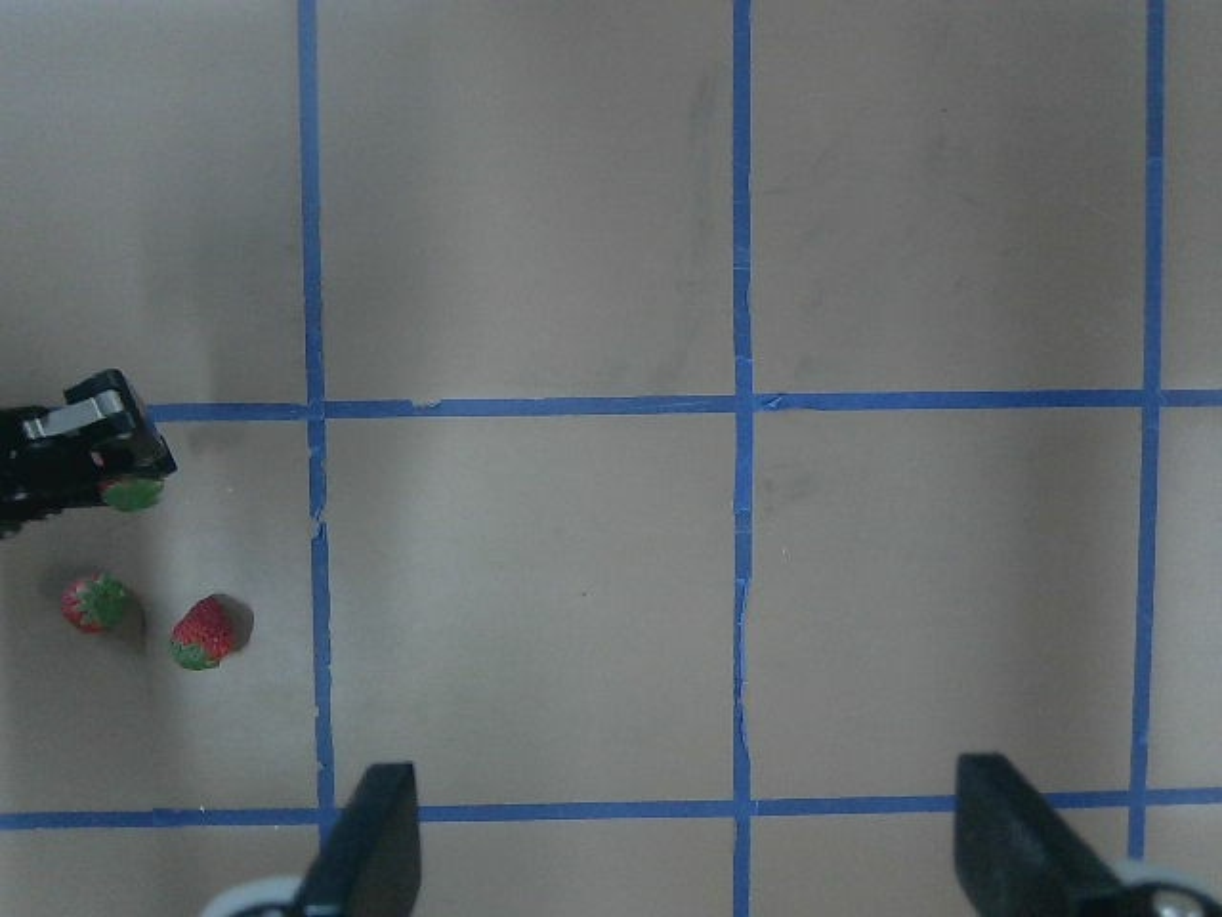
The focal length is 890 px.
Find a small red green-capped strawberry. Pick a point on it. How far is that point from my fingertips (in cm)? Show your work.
Where the fingertips would meet: pixel (681, 780), depth ≈ 16.0 cm
Small red green-capped strawberry: pixel (201, 639), depth ≈ 48.4 cm
Forward = object depth − fingertip depth = 48.4 − 16.0 = 32.4 cm
Right of the fingertips ≈ -23.8 cm
Down from the fingertips ≈ 3.9 cm
Straight-line distance = √(forward² + right² + down²) = √(32.4² + (-23.8)² + 3.9²) = 40.4 cm
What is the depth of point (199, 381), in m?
0.50
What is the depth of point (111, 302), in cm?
49.7
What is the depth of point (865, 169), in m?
0.50
